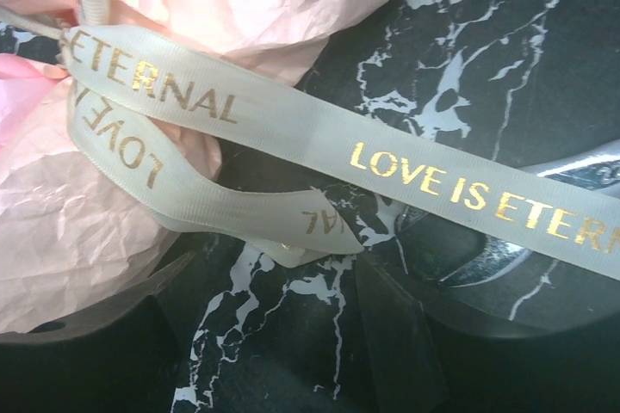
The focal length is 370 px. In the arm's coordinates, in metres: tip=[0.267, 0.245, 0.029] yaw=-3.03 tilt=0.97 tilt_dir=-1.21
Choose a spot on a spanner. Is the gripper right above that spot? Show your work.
Spanner: pixel (607, 171)
Where the gripper would land: (282, 257)
Gap right in the picture ≈ 0.114 m
Gap up in the picture ≈ 0.030 m
Picture right, in the arm's axes = (cos(yaw), sin(yaw)) = (cos(-3.03), sin(-3.03)) = (-0.994, -0.111)
Picture up, in the arm's axes = (-sin(yaw), cos(yaw)) = (0.111, -0.994)
Move = gap right × picture right + gap up × picture up = 0.114 × (-0.994, -0.111) + 0.030 × (0.111, -0.994) = (-0.110, -0.042) m
Goal = tip + move = (0.267, 0.245) + (-0.110, -0.042) = (0.157, 0.203) m
Length of the move = √((-0.110)² + (-0.042)²) = 0.118 m
Lined up (within 0.02 m)? 0.118 ≥ 0.02, so no
